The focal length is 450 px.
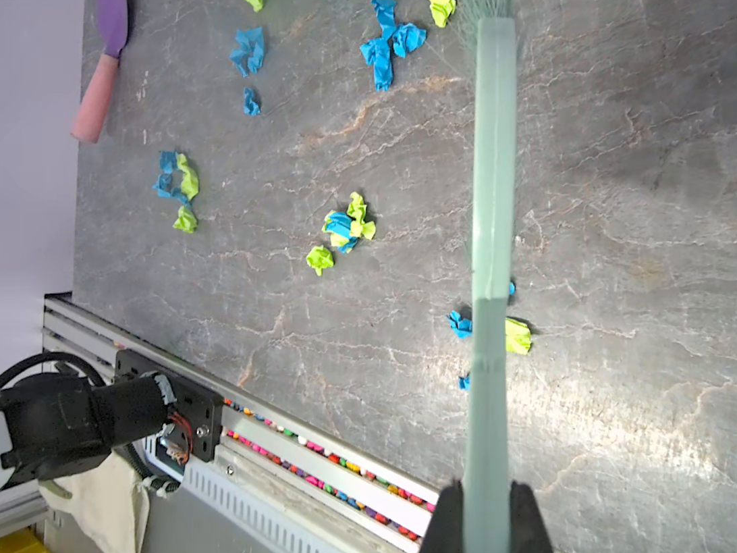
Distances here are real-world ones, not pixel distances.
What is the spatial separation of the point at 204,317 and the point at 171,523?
0.802ft

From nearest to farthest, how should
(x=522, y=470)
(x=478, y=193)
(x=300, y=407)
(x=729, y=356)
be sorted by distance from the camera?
(x=478, y=193) → (x=729, y=356) → (x=522, y=470) → (x=300, y=407)

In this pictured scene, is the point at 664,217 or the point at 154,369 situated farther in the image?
the point at 154,369

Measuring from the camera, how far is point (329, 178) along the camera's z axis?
42.5 centimetres

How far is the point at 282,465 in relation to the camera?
1.643 ft

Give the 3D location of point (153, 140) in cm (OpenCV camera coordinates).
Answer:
(-24.0, -15.3, 60.9)

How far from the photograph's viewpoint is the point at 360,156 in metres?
0.399

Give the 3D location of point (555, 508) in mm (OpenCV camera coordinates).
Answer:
(132, 152, 302)

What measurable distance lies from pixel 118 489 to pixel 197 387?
0.206 m

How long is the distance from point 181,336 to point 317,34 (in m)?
0.356

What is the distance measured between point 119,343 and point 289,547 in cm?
35.3

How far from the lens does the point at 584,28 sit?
0.266 m

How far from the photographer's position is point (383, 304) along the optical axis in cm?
39.3

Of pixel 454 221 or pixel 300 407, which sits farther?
pixel 300 407

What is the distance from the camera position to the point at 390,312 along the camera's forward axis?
389mm

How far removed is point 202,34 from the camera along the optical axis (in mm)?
535

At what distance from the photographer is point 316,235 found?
441 millimetres

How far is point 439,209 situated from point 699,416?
221 mm

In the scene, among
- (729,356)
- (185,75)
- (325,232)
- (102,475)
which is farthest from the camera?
(102,475)

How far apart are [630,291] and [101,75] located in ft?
2.148

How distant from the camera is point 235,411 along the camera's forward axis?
541 mm

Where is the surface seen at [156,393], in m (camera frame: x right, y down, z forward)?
(-0.221, 0.119, 0.583)
